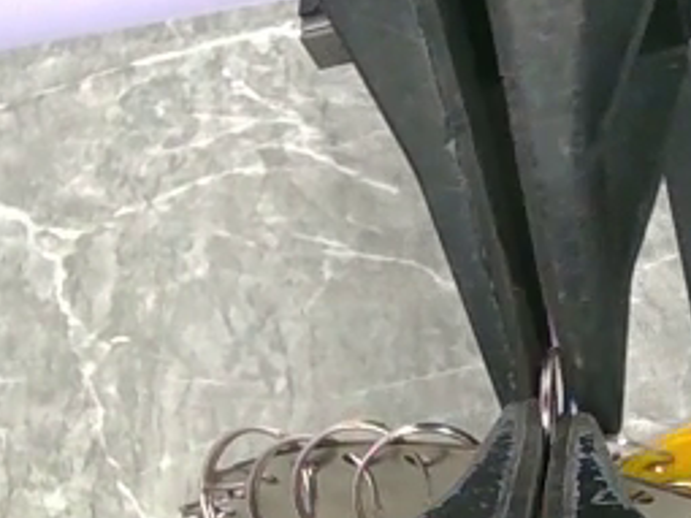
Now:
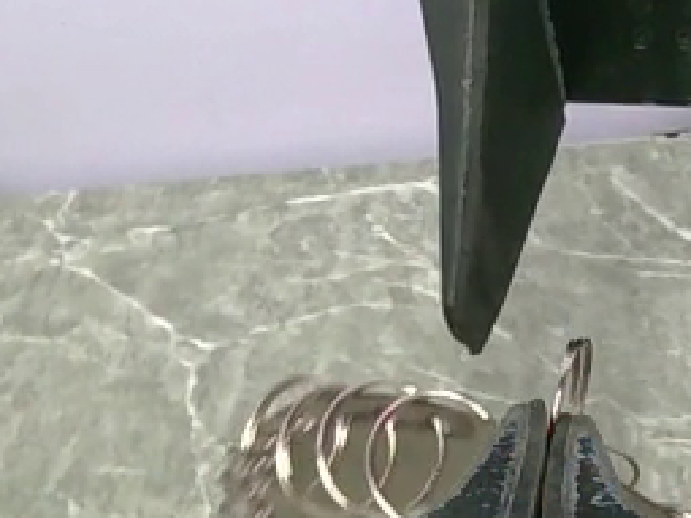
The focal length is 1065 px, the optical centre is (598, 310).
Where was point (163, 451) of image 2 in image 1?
[42, 354]
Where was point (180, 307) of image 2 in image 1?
[32, 194]
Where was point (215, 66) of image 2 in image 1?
out of view
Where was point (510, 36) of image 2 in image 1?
moved
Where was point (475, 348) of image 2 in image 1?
moved
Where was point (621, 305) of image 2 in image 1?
hidden
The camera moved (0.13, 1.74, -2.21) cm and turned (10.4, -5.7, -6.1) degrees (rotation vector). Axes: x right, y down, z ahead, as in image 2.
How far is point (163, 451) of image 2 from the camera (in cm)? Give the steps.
In image 1: (42, 354)
Lens distortion: small
Without the rotation = (42, 354) rotated by (-10.4, 5.7, 6.1) degrees = (150, 491)
Disparity in y = 491 - 451 = 40 px
Pixels from centre = 491 - 310 = 181 px
Depth = (focal length * move down - pixels from centre * move ahead) / disparity = (1065 * 1.74 - 181 * (-2.21)) / 40 = (1853.1 - (-400.01)) / 40 = 2253.11 / 40 = 56.3 cm
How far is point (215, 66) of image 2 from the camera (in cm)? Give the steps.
In image 1: out of view, so can't triangulate
Depth by eye: about 75.4 cm
